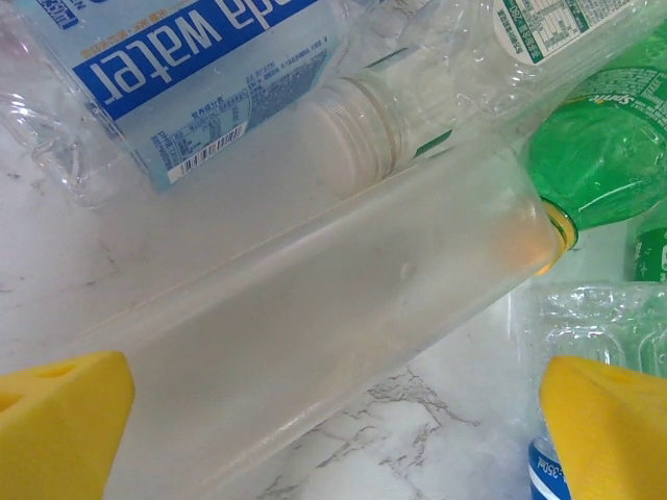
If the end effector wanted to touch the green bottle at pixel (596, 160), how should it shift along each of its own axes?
right 10.7 centimeters, up 2.2 centimeters and forward 9.7 centimeters

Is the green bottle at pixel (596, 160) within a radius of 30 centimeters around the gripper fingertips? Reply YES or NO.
YES

